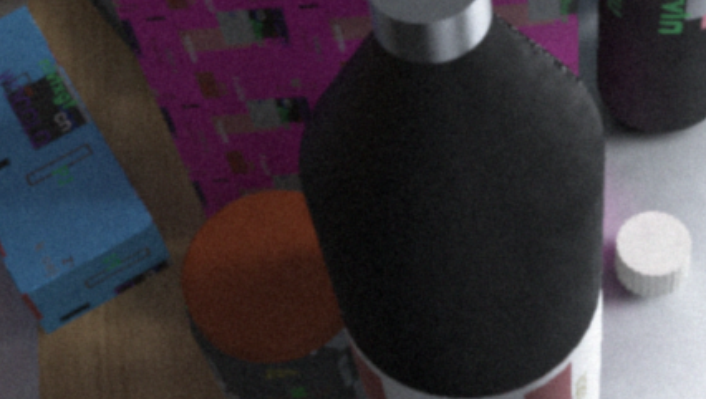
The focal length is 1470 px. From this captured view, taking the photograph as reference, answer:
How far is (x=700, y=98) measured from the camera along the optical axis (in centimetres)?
66.2

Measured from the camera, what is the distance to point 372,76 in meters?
0.378

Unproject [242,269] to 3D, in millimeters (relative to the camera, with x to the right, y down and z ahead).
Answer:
(-41, 26, 544)

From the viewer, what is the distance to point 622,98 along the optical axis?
2.202ft

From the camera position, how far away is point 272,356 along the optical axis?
0.532 meters

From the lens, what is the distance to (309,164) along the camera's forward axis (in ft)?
1.365

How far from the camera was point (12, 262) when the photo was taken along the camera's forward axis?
65.1cm

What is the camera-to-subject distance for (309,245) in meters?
0.545

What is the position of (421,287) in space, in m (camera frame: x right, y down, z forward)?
(0.019, 0.024, 0.401)

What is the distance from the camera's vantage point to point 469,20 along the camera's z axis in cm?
35.2

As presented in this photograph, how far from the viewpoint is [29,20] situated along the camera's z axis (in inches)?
28.41
